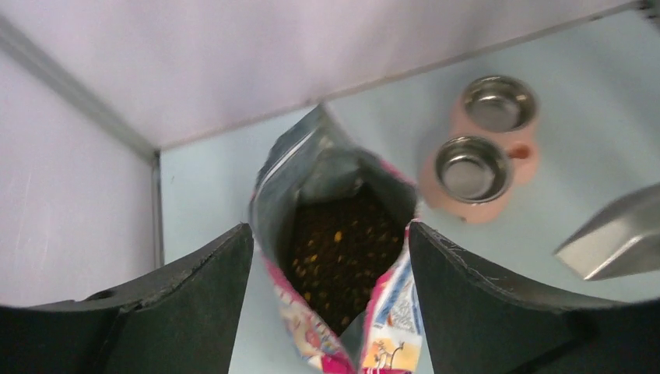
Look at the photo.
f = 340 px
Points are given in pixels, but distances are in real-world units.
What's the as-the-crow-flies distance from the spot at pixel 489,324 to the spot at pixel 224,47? About 62.5 centimeters apart.
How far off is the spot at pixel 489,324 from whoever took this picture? Roughly 7.2 centimeters from the viewpoint.
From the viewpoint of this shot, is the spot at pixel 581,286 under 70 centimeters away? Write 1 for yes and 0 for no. 1
